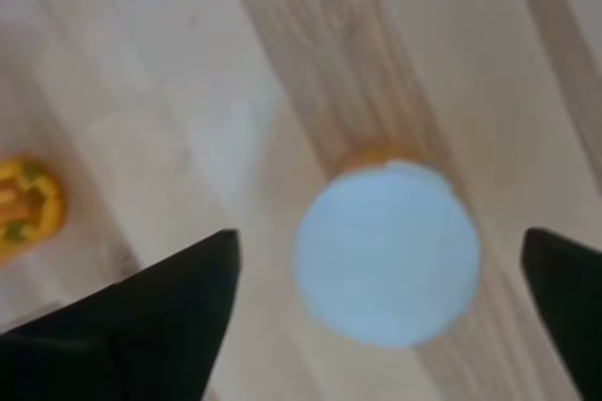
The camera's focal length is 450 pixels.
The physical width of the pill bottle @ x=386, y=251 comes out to 4.5 cm.
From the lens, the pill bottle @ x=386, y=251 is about 10.5 cm away.
